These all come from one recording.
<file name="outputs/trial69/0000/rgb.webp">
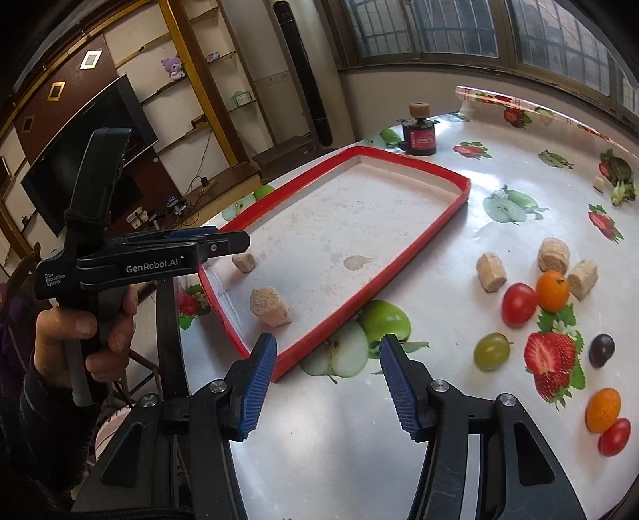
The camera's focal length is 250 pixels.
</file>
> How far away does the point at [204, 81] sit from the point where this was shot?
Around 123.9 cm
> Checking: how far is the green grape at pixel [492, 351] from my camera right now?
Around 13.0 cm
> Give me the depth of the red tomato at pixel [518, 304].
Around 14.1 cm
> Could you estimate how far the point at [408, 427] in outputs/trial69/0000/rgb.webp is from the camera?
Around 7.0 cm
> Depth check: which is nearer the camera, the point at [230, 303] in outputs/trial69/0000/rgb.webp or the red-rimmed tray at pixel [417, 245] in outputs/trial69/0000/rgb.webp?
The red-rimmed tray at pixel [417, 245] in outputs/trial69/0000/rgb.webp
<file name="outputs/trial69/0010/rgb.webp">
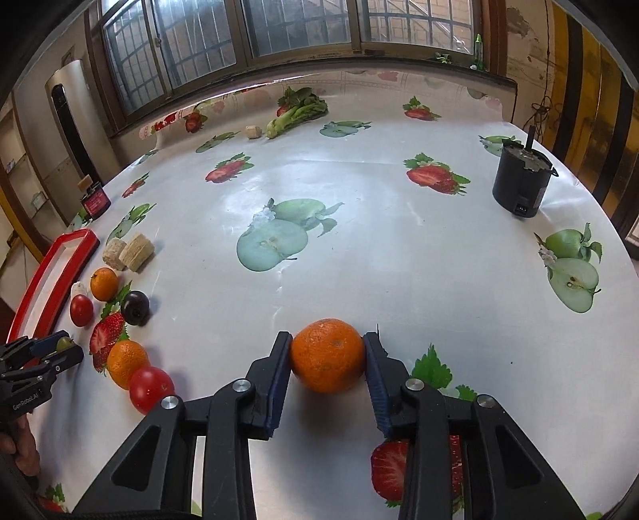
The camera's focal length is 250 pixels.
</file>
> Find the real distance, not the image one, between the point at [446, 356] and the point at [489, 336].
Around 3.4 cm
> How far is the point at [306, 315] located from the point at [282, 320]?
Around 1.6 cm
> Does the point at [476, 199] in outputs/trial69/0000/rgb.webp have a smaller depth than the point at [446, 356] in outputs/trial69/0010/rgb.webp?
No
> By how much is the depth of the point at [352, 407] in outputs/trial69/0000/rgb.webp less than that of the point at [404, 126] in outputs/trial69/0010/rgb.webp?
18.4 cm
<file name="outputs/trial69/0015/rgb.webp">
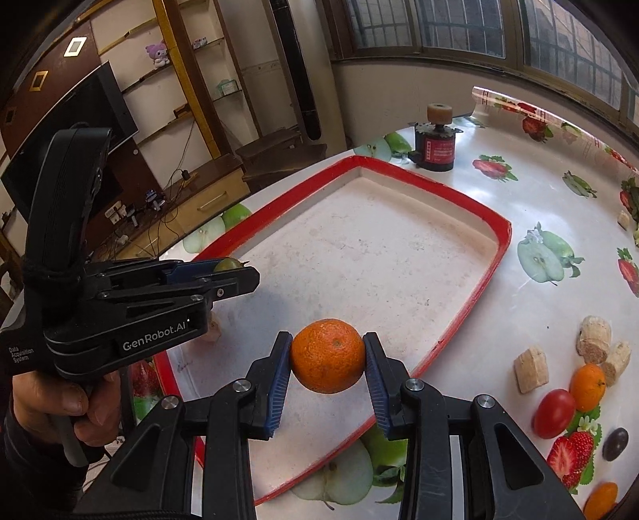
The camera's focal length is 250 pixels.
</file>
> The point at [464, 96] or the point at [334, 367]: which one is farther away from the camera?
The point at [464, 96]
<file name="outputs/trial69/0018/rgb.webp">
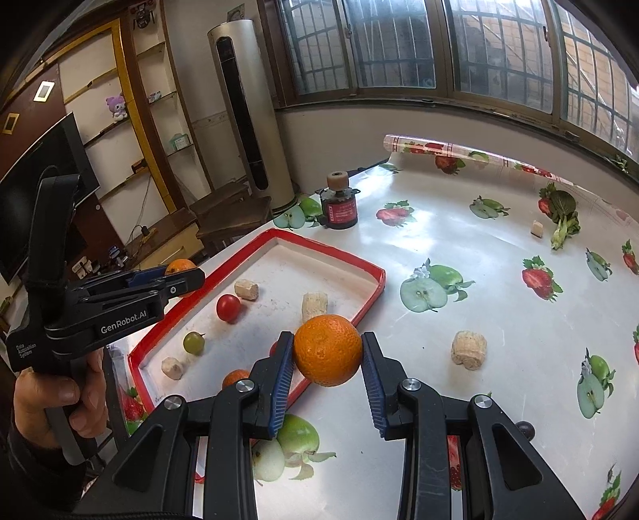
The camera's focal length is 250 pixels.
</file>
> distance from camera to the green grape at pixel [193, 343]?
Around 25.2 cm
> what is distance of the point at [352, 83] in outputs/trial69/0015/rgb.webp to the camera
Around 147.0 cm
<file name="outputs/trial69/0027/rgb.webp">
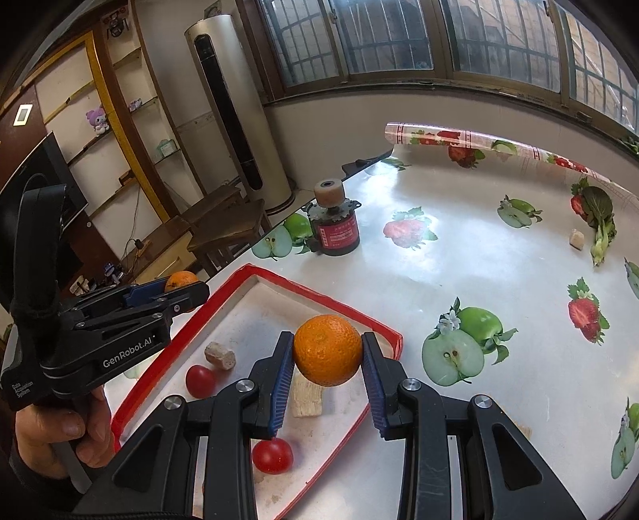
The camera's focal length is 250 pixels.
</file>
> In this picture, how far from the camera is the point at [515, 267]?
Around 22.9 cm
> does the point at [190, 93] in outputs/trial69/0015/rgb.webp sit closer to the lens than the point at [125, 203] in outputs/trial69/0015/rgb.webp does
Yes
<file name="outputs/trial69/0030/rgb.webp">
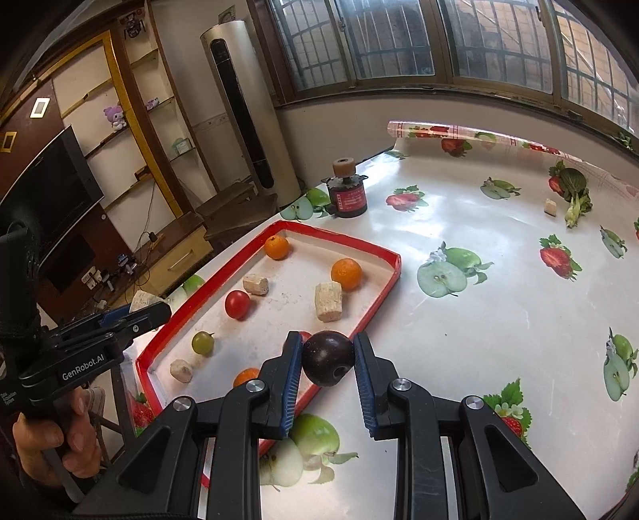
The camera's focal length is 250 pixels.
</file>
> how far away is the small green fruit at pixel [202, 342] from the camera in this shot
Around 24.4 cm
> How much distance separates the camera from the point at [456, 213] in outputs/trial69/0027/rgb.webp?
Around 31.5 cm
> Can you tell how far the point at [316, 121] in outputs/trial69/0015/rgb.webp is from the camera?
Around 158.6 cm
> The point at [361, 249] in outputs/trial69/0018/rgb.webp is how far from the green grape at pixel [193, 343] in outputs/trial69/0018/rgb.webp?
Around 26.2 cm
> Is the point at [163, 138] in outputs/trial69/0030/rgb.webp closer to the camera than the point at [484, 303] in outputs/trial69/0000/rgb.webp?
No
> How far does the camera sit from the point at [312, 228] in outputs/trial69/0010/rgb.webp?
Around 19.8 cm
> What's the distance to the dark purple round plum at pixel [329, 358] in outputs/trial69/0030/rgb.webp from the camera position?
Around 11.1 cm
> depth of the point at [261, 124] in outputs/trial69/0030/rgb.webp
Around 155.9 cm
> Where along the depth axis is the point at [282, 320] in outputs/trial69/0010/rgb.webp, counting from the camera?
Around 14.9 cm
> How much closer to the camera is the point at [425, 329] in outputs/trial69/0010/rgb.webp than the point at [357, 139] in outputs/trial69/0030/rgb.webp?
135.7 cm
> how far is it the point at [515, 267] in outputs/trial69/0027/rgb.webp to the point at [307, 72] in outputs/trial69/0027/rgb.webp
Around 198.4 cm
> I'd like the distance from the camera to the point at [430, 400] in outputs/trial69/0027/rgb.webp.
Around 6.5 cm
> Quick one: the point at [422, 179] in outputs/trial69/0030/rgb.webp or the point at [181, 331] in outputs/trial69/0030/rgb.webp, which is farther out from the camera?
The point at [422, 179] in outputs/trial69/0030/rgb.webp
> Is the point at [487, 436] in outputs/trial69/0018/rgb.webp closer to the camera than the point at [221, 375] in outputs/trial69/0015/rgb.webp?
Yes
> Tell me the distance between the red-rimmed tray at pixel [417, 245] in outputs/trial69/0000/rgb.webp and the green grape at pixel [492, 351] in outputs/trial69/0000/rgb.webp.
Around 10.9 cm
